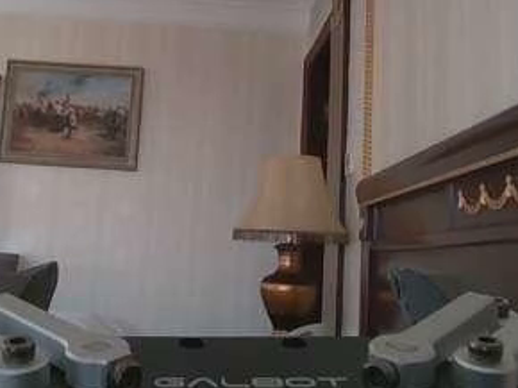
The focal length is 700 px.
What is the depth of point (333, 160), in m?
2.945
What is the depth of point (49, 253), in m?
3.845
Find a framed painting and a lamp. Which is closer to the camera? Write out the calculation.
Framed painting: pixel (70, 115), depth ≈ 401.3 cm
Lamp: pixel (293, 213), depth ≈ 252.0 cm
Compare the depths: 252.0 < 401.3
Closer: lamp
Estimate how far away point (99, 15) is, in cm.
414.5
